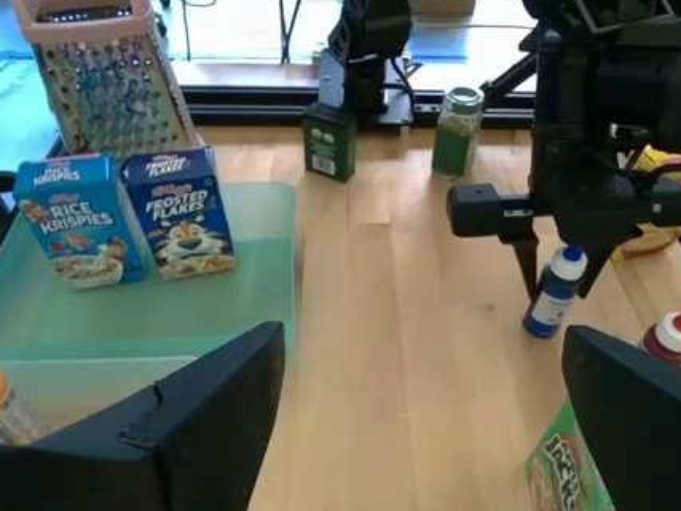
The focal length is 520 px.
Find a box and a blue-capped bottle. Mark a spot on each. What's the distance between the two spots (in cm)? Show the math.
Box: pixel (173, 178), depth ≈ 42.9 cm
Blue-capped bottle: pixel (566, 267), depth ≈ 42.2 cm
Gap in the image plane ≈ 33.4 cm
Depth gap = 42.9 - 42.2 = 0.7 cm
Distance = √(gap in the image plane² + depth gap²) = √(33.4² + 0.7²) = 33.4 cm
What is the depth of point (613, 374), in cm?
8.6
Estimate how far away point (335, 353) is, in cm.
46.3
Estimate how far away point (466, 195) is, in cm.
41.0
